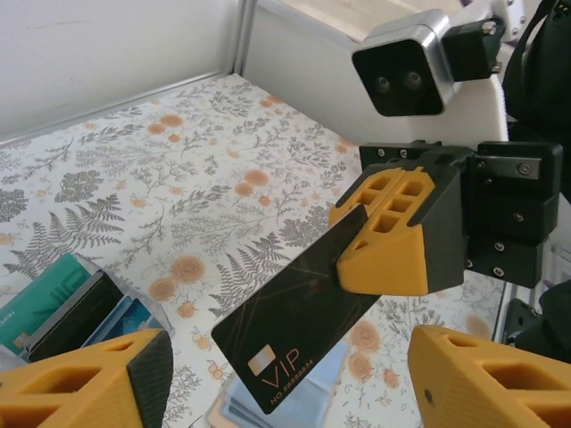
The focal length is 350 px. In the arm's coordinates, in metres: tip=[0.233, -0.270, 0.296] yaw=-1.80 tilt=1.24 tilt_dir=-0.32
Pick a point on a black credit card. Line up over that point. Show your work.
Black credit card: pixel (294, 321)
Spot straight below the gripper: (251, 410)
Error right in the picture ≈ 0.013 m
Error up in the picture ≈ 0.029 m
Picture right, in the arm's axes = (cos(yaw), sin(yaw)) = (cos(-1.80), sin(-1.80)) = (-0.227, -0.974)
Picture up, in the arm's axes = (-sin(yaw), cos(yaw)) = (0.974, -0.227)
Move = error right × picture right + error up × picture up = 0.013 × (-0.227, -0.974) + 0.029 × (0.974, -0.227) = (0.025, -0.019) m
Goal = tip + move = (0.233, -0.270) + (0.025, -0.019) = (0.258, -0.289) m
Distance to move = √(0.025² + (-0.019)²) = 0.031 m
Lined up before the move (within 0.02 m)? 0.031 ≥ 0.02, so no
